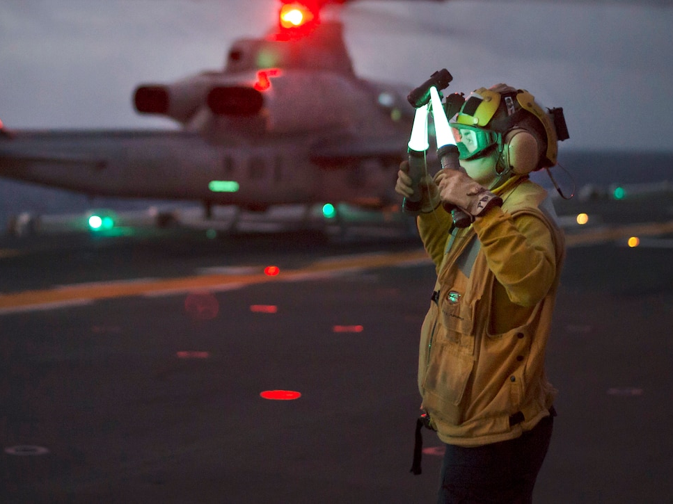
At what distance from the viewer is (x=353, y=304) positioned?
13.2 meters

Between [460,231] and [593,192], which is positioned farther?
[593,192]

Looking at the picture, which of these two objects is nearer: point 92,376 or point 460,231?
point 460,231

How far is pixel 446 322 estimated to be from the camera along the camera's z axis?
3401 mm

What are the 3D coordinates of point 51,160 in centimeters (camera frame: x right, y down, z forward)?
(-526, -168, 1956)

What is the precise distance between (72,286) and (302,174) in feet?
25.4

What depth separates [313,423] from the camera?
283 inches

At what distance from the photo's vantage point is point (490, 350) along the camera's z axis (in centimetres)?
332

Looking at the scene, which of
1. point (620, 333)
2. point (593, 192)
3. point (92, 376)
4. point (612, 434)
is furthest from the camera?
point (593, 192)

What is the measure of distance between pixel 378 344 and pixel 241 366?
173cm

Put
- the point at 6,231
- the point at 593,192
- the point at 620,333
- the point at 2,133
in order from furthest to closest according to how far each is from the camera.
the point at 593,192
the point at 6,231
the point at 2,133
the point at 620,333

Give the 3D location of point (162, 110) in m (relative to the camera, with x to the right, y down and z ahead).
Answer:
(-3.56, -2.89, 21.63)

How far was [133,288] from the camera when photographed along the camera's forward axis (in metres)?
14.5

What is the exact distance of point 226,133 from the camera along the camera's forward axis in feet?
68.2

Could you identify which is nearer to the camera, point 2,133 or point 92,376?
point 92,376

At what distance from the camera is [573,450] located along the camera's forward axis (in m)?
6.58

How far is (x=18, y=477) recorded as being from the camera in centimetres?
591

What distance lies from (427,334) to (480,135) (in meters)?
0.68

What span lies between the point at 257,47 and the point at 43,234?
6622 mm

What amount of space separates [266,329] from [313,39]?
12012 mm

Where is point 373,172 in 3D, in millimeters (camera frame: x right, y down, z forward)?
(780, -1677, 22288)

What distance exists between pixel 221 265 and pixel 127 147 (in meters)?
3.98

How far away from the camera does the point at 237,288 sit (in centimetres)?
1453
